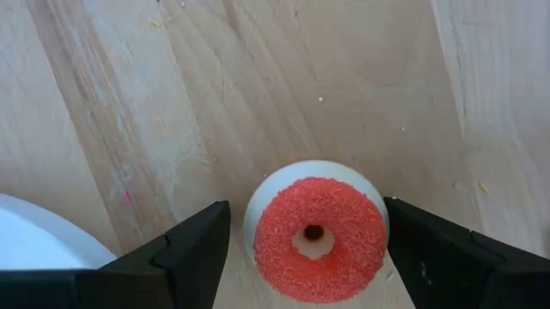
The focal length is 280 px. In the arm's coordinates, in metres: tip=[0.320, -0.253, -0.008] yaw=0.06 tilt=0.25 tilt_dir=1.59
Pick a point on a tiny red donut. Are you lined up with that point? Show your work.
Tiny red donut: pixel (313, 236)
Where the gripper would land: (303, 205)
Gap right in the picture ≈ 0.003 m
Gap up in the picture ≈ -0.006 m
Picture right, in the arm's axes = (cos(yaw), sin(yaw)) = (cos(0.06), sin(0.06)) = (0.998, 0.060)
Picture up, in the arm's axes = (-sin(yaw), cos(yaw)) = (-0.060, 0.998)
Move = gap right * picture right + gap up * picture up = 0.003 * (0.998, 0.060) + (-0.006) * (-0.060, 0.998) = (0.003, -0.006) m
New position = tip + move = (0.320, -0.253) + (0.003, -0.006) = (0.323, -0.259) m
Distance to move = sqrt(0.003^2 + (-0.006)^2) = 0.007 m
Lined up (within 0.02 m)? 0.007 < 0.02, so yes
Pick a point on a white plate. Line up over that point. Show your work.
White plate: pixel (33, 236)
Where the gripper would land: (303, 205)
Gap right in the picture ≈ -0.097 m
Gap up in the picture ≈ -0.007 m
Picture right, in the arm's axes = (cos(yaw), sin(yaw)) = (cos(0.06), sin(0.06)) = (0.998, 0.060)
Picture up, in the arm's axes = (-sin(yaw), cos(yaw)) = (-0.060, 0.998)
Move = gap right * picture right + gap up * picture up = -0.097 * (0.998, 0.060) + (-0.007) * (-0.060, 0.998) = (-0.096, -0.013) m
New position = tip + move = (0.320, -0.253) + (-0.096, -0.013) = (0.224, -0.266) m
Distance to move = sqrt((-0.096)^2 + (-0.013)^2) = 0.097 m
Lined up already (within 0.02 m)? 0.097 >= 0.02, so no
